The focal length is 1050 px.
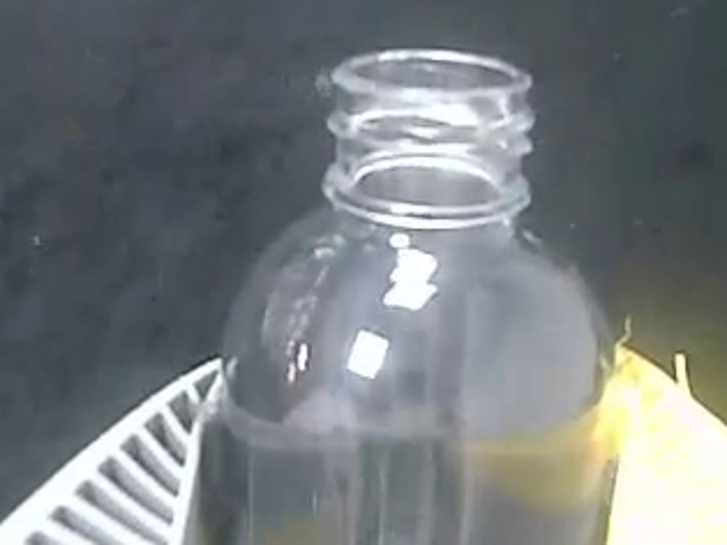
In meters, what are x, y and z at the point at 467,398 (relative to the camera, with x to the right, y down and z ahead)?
(0.011, 0.013, 0.106)

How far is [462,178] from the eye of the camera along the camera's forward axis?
10.7cm

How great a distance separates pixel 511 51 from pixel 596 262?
8.2 centimetres

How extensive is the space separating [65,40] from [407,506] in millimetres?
241

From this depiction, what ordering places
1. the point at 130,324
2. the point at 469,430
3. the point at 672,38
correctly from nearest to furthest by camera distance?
the point at 469,430 → the point at 130,324 → the point at 672,38

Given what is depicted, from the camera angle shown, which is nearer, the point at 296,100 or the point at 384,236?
the point at 384,236

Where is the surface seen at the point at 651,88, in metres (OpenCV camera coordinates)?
(0.087, -0.055, 0.310)

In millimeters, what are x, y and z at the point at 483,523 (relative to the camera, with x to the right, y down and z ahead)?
(12, 25, 107)

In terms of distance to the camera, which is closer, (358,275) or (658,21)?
(358,275)

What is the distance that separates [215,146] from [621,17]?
5.38 inches

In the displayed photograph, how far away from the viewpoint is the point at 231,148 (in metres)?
0.29

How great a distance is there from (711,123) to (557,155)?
0.159 feet

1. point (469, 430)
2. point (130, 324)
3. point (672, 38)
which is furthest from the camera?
point (672, 38)

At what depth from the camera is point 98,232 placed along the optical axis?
272 millimetres

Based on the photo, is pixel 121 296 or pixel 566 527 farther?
pixel 121 296

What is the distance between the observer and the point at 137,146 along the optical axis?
11.34 inches

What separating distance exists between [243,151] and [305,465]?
19.0 centimetres

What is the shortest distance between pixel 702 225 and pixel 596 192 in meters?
0.03

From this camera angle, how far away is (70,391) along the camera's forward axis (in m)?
0.25

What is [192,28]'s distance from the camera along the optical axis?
31.5cm

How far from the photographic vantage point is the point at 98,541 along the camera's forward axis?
98 millimetres

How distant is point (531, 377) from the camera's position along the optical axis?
107 millimetres

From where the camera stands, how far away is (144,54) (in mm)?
309
